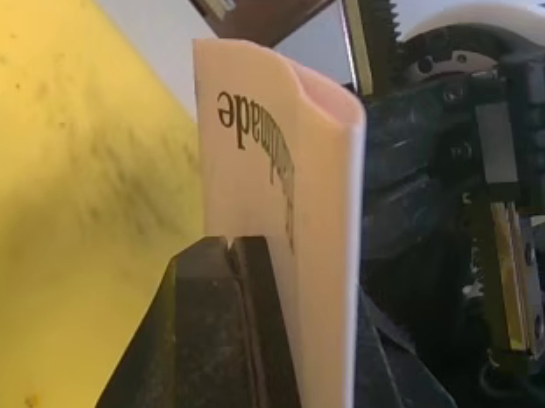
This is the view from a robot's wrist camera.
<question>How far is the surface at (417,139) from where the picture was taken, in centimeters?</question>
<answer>~15.5 cm</answer>
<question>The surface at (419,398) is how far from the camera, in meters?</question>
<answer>~0.070 m</answer>
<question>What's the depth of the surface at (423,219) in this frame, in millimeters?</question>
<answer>~160 mm</answer>
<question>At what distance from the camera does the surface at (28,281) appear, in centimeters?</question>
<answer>~21.0 cm</answer>
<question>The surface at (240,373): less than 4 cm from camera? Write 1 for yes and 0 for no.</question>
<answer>0</answer>
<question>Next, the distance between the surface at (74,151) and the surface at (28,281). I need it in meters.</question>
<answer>~0.078 m</answer>
